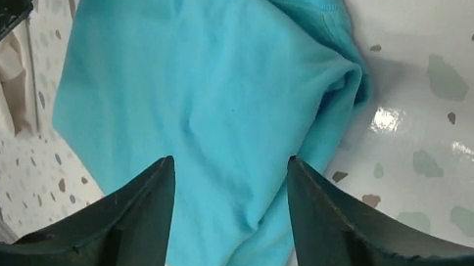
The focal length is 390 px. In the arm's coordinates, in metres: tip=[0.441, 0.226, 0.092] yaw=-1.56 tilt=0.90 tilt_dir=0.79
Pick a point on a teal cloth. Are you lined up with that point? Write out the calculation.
Teal cloth: at (215, 61)
Where the gripper would land, going straight down: (291, 139)
Gap right in the picture ≈ -0.054 m
Gap up in the picture ≈ 0.032 m
Picture right, in the arm's axes = (cos(yaw), sin(yaw)) = (cos(-1.56), sin(-1.56)) = (0.011, -1.000)
Picture up, in the arm's axes = (-sin(yaw), cos(yaw)) = (1.000, 0.011)
Move = gap right × picture right + gap up × picture up = -0.054 × (0.011, -1.000) + 0.032 × (1.000, 0.011) = (0.031, 0.054) m
Goal = tip + move = (0.441, 0.226) + (0.031, 0.054) = (0.472, 0.280) m
Distance to move = √(0.031² + 0.054²) = 0.062 m
Lined up (within 0.02 m)? 0.062 ≥ 0.02, so no
